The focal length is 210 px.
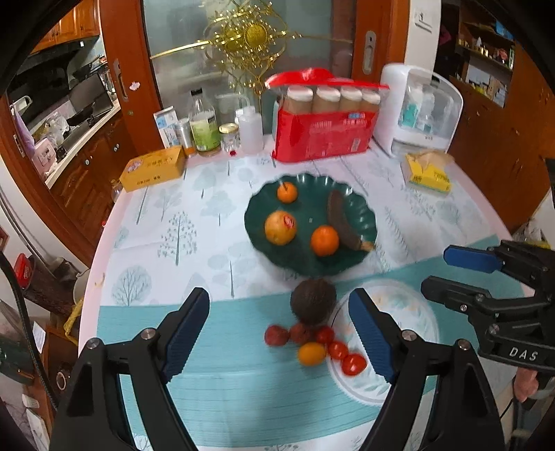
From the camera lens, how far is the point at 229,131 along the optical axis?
51.7 cm

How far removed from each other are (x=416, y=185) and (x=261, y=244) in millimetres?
420

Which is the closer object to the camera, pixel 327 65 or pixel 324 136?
pixel 324 136

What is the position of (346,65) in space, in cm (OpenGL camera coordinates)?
(21.9, 53.3, -48.3)

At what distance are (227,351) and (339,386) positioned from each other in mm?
163

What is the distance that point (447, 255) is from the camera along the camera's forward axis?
146 mm

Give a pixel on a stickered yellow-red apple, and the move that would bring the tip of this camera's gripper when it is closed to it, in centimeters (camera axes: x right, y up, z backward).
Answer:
[280, 227], offset (0.6, 4.6, -19.7)

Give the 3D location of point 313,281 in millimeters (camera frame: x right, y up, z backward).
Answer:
(48, -60, -271)

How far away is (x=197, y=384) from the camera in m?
0.229

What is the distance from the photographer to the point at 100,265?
340 mm

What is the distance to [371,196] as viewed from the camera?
443 millimetres

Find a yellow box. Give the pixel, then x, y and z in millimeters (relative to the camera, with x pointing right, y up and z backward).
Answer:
(154,168), at (-308, 168, -459)

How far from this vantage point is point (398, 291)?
1.007ft

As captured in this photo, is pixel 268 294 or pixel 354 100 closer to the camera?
pixel 268 294

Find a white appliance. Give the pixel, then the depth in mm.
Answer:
(420, 108), 462 mm

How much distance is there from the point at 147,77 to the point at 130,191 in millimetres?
336

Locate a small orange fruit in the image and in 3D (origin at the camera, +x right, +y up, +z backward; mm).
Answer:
(312, 354), at (45, -149, -236)

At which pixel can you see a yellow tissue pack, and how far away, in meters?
(428, 173), 0.420 meters

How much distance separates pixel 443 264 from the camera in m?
0.331

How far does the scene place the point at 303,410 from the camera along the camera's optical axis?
0.686 feet

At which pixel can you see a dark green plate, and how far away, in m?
(312,205), 0.417 m

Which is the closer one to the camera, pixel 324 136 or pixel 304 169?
pixel 324 136

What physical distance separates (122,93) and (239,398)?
781 millimetres
